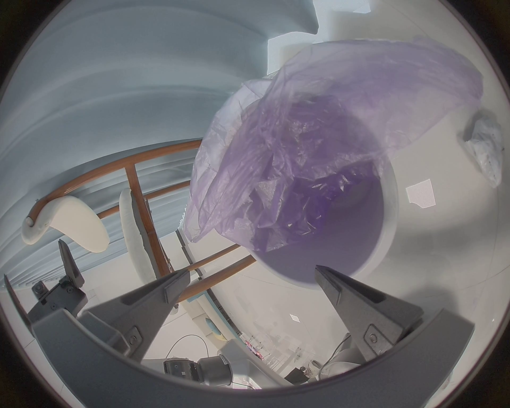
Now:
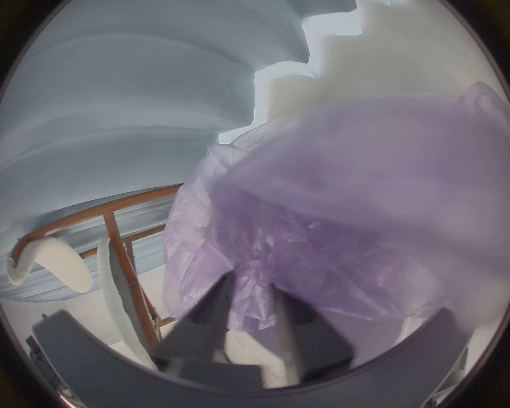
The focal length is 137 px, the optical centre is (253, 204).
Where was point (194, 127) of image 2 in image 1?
[209, 88]
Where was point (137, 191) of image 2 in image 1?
[158, 145]
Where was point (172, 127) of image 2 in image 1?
[190, 87]
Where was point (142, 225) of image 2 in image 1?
[157, 184]
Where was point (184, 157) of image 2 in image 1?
[201, 114]
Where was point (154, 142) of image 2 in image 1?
[174, 101]
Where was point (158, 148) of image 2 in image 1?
[177, 106]
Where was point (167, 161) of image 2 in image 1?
[185, 117]
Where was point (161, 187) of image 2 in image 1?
[179, 141]
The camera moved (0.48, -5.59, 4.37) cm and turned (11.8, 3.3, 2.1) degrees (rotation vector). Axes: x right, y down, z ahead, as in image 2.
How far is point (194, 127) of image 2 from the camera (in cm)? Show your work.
Same point in image 1: (209, 88)
Lens distortion: too large to triangulate
Depth by eye ≈ 35.1 cm
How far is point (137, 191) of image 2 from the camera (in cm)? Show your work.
Same point in image 1: (158, 145)
Lens distortion: too large to triangulate
Depth by eye ≈ 28.3 cm
